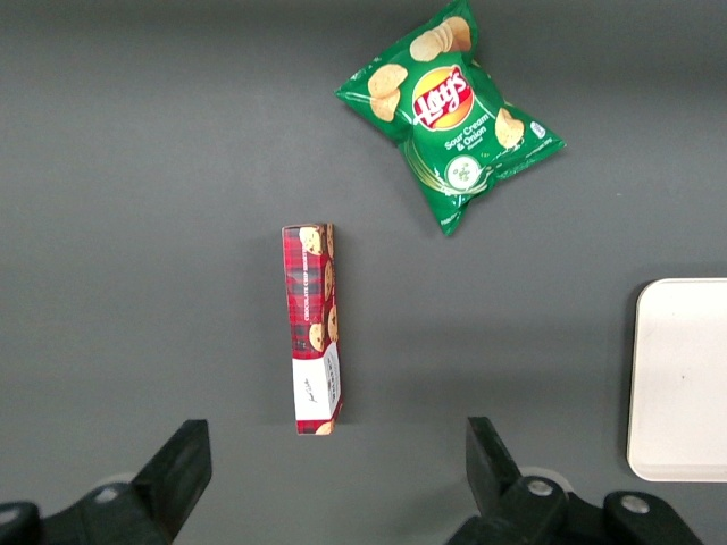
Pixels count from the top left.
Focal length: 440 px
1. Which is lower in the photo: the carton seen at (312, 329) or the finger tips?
the finger tips
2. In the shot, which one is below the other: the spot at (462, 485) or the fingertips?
the spot at (462, 485)
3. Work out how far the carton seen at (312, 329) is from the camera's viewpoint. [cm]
approx. 47.8 cm
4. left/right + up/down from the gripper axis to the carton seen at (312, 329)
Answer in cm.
left 4.4 cm, then down 5.5 cm
